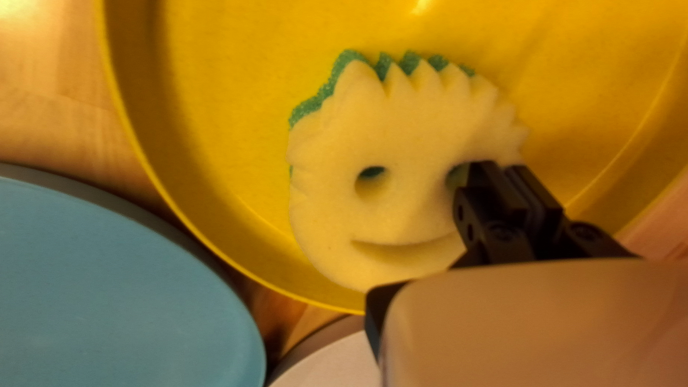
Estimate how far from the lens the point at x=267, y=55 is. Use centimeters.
I'd estimate 14.8 centimeters.
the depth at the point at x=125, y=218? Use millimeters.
Maybe 155 millimeters.
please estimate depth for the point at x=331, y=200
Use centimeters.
Depth: 14.8 centimeters.
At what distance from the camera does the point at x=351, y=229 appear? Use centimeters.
Somewhere near 15.6 centimeters.
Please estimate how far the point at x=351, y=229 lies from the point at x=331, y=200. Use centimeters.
Looks like 1.6 centimeters.
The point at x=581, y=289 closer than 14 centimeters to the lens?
Yes
